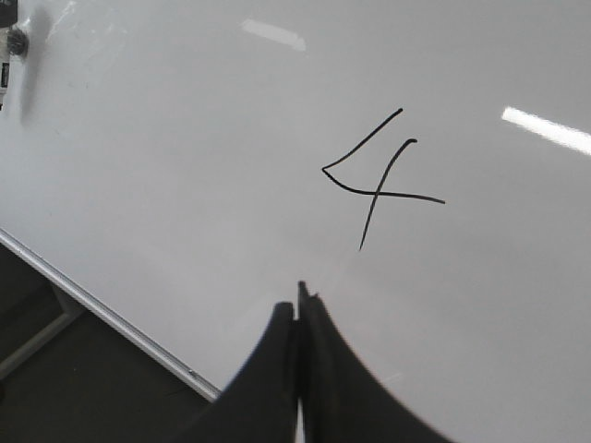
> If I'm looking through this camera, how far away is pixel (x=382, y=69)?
Approx. 349 mm
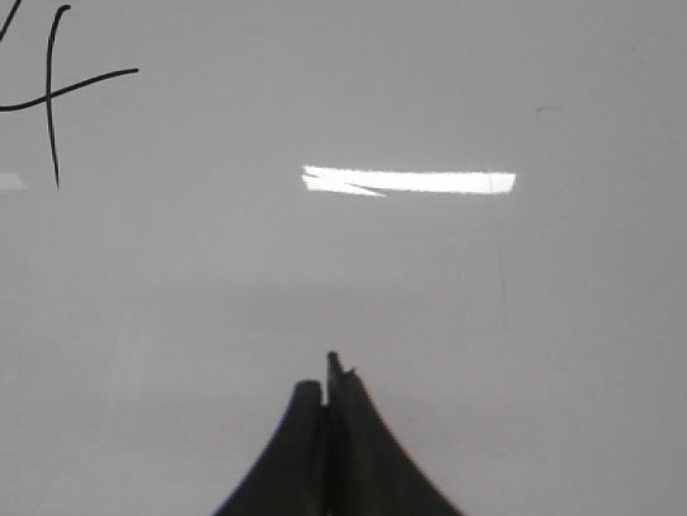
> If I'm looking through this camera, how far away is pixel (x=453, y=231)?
Approx. 338 mm
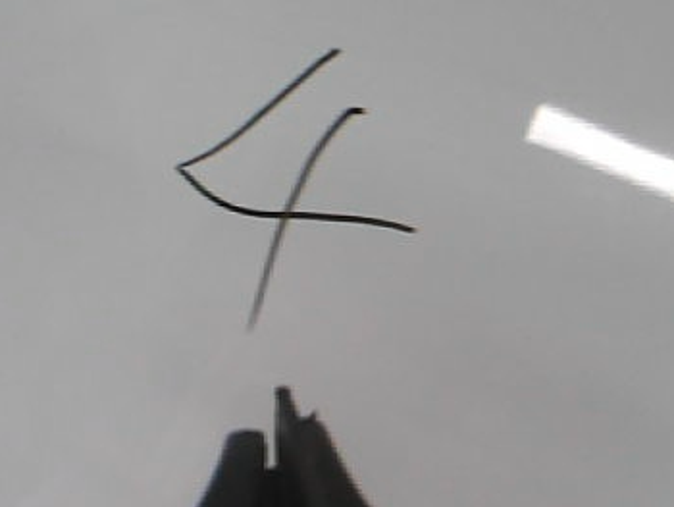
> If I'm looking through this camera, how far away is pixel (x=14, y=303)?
Approx. 409 mm
